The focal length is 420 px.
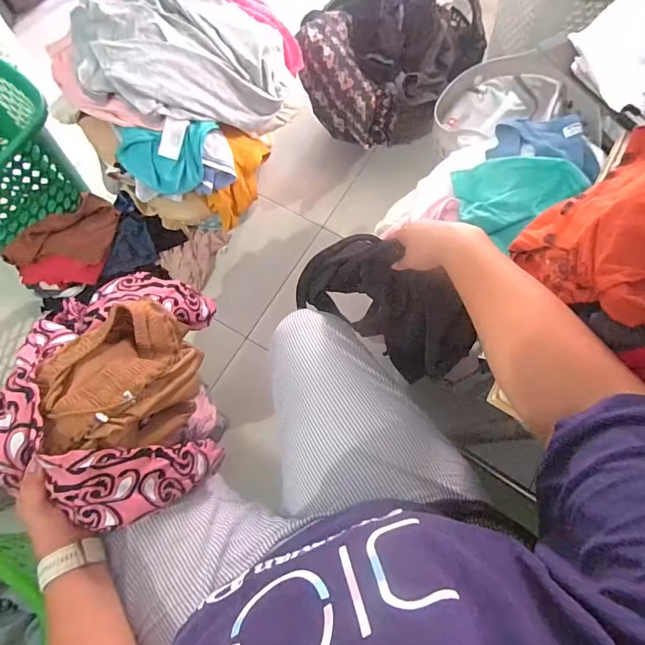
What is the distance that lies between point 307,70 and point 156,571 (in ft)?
3.659

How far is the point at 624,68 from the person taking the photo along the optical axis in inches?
19.98

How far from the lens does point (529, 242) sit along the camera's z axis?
1.518 feet

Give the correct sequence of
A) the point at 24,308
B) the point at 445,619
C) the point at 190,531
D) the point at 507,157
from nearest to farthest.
the point at 445,619 < the point at 190,531 < the point at 507,157 < the point at 24,308

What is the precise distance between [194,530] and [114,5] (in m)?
0.800

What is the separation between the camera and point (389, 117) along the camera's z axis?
1.088 m

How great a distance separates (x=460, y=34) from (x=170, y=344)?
106.1 cm

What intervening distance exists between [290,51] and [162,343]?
78.8cm

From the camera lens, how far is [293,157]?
1187 millimetres

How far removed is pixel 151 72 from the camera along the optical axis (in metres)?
0.652

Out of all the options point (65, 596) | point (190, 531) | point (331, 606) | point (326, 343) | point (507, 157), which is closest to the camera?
point (331, 606)

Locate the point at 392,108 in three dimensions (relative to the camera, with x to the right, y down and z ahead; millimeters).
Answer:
(176, -539, 1063)

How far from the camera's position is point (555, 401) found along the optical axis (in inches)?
13.84

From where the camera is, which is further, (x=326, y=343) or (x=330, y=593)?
(x=326, y=343)

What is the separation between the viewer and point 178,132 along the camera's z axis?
69.8 centimetres

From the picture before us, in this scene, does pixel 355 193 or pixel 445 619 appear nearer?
pixel 445 619

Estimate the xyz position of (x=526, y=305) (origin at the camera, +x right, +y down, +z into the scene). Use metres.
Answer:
(0.184, -0.016, 0.380)

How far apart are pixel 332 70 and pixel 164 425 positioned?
917 mm

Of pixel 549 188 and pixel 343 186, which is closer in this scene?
pixel 549 188

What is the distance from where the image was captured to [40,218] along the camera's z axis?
1009 millimetres

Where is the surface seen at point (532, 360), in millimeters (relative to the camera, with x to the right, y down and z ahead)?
(177, 32, 355)

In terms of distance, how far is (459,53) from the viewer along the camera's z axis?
3.534ft

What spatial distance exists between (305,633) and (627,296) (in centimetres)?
34.2
